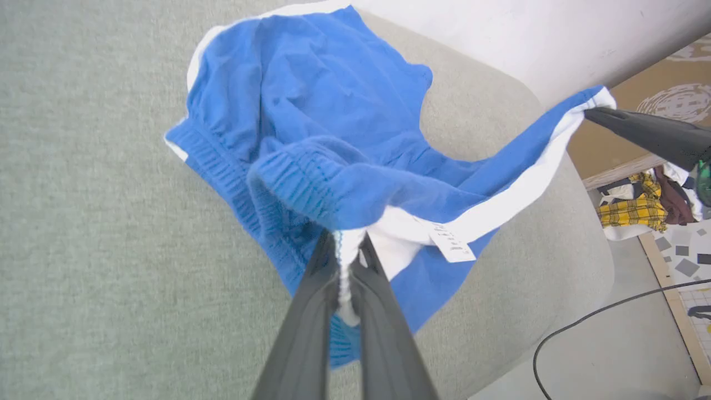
**Question:** Is the point at x=614, y=20 more distant from the camera than 13 inches?
**Answer:** Yes.

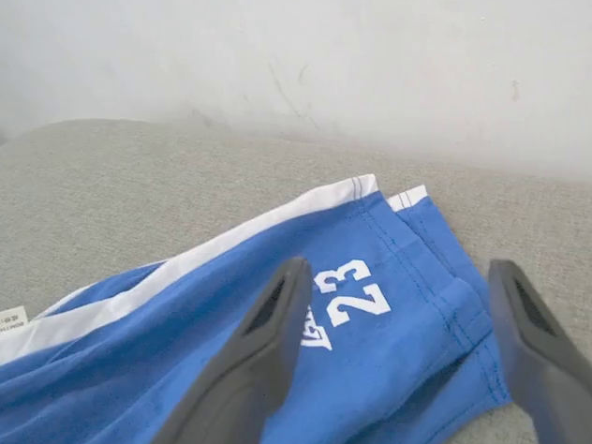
**Question:** Is the point at x=37, y=425 more distant from the camera than 6 inches?
**Answer:** Yes.

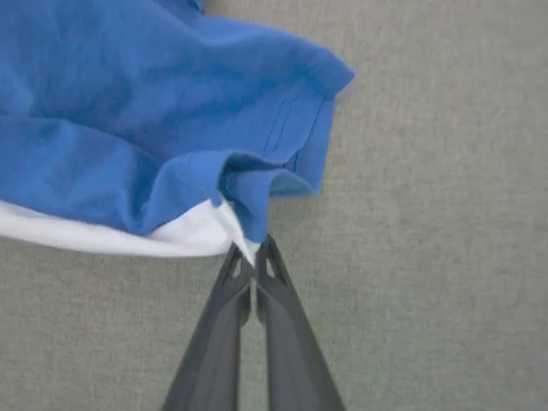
**Question:** Is the garment seen at x=91, y=113 more distant from the camera than 2 inches?
**Answer:** Yes.

